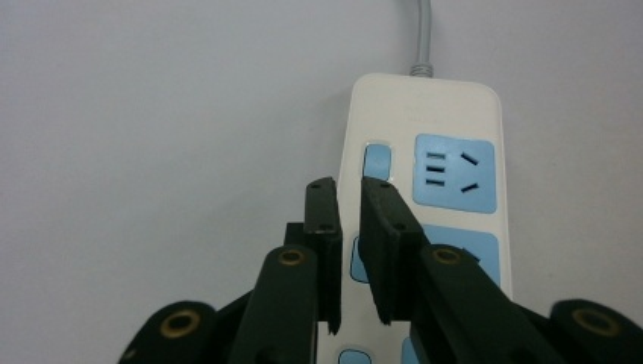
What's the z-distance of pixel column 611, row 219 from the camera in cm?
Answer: About 15.9 centimetres
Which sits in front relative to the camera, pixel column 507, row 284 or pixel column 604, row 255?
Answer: Pixel column 507, row 284
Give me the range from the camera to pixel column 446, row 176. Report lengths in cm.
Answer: About 13.9 centimetres
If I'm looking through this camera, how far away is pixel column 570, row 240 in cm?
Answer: About 15.6 centimetres
